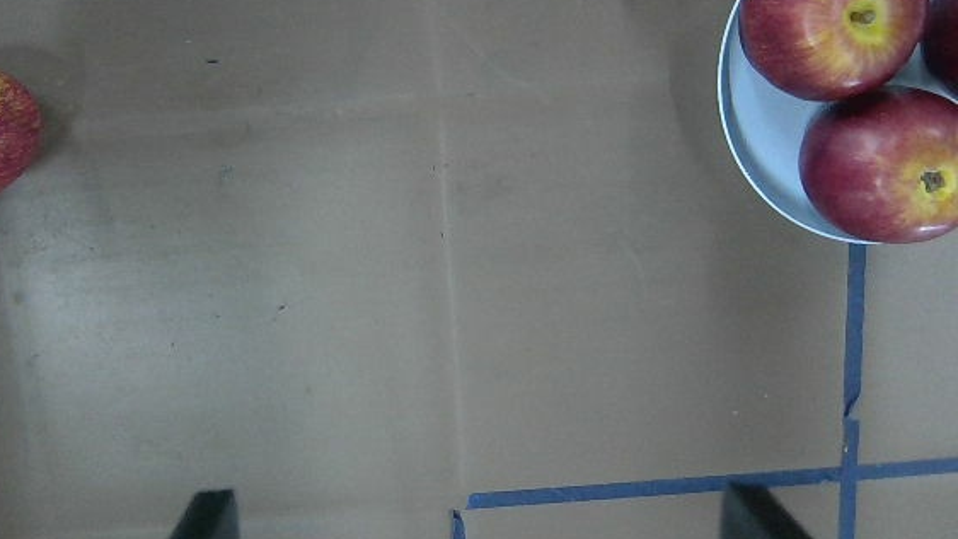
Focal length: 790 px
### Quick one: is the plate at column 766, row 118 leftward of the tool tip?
No

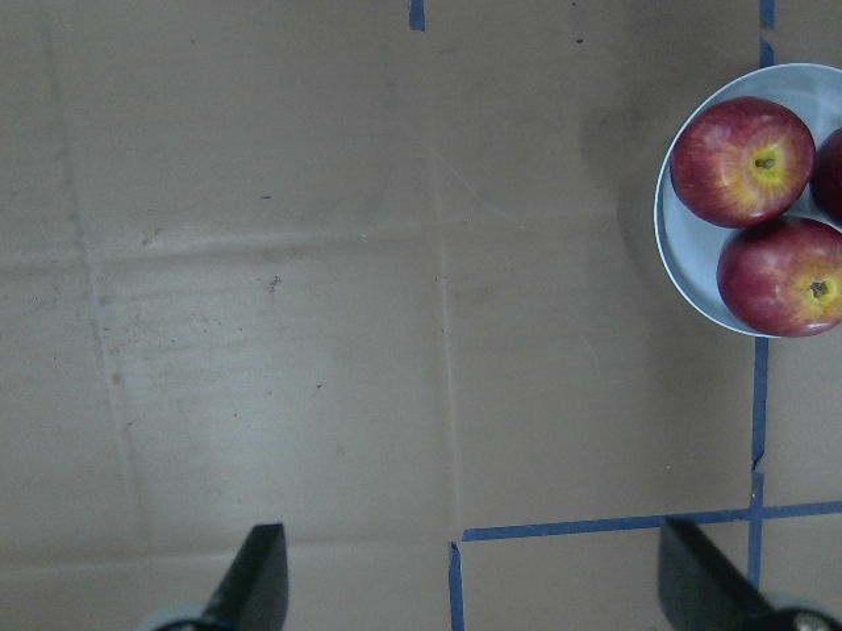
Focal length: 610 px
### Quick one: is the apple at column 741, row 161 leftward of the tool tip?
No

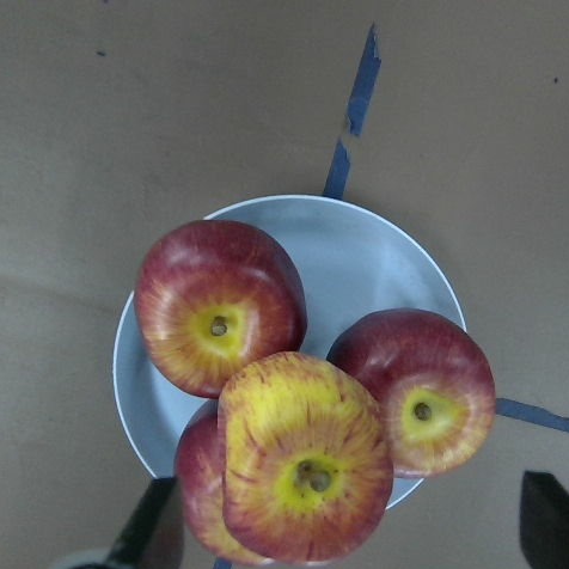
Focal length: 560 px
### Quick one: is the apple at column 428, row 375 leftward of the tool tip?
No

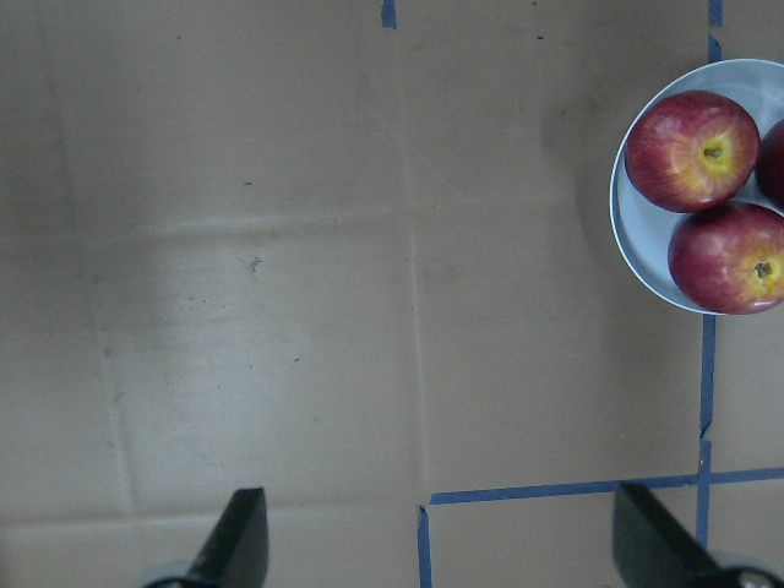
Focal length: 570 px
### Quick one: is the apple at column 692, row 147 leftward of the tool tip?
No

